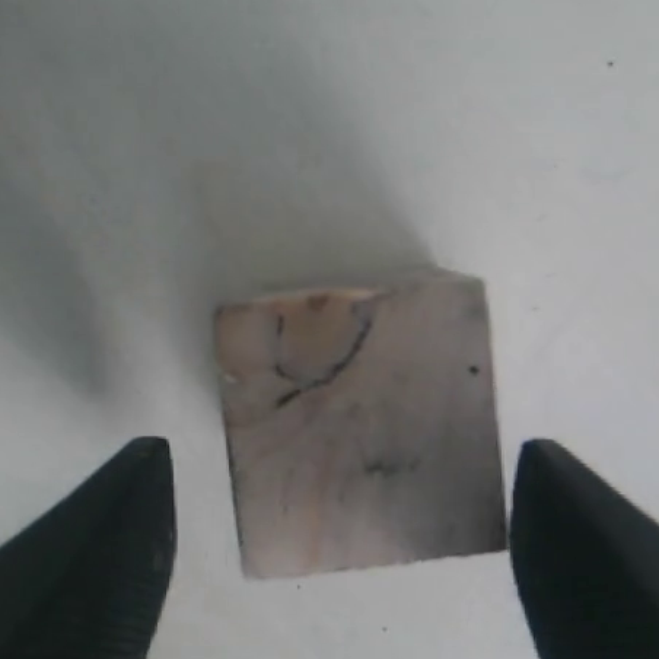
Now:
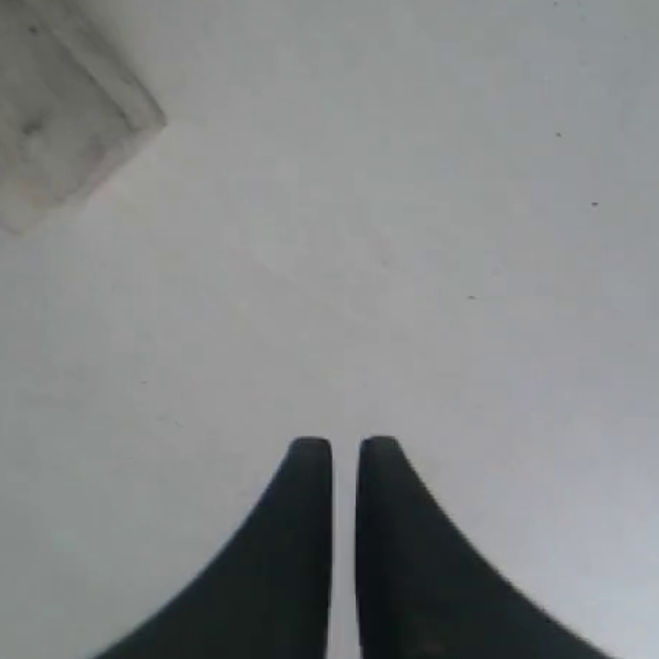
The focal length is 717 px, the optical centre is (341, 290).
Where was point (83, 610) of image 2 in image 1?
out of view
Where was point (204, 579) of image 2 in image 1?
on the gripper
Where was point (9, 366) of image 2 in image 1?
out of view
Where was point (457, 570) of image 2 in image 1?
on the gripper
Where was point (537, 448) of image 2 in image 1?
out of view
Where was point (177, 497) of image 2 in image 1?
out of view
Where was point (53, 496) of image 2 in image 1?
out of view
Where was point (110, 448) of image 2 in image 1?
out of view
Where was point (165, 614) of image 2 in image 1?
on the gripper
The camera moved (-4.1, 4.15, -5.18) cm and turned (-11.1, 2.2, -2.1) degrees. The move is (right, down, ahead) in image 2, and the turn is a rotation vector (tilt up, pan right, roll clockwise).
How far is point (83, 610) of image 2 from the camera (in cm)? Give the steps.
Same point in image 1: out of view, so can't triangulate
Depth ≈ 23.7 cm
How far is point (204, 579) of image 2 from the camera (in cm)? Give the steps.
Same point in image 1: it moves with the camera, so can't triangulate
Depth ≈ 7.7 cm
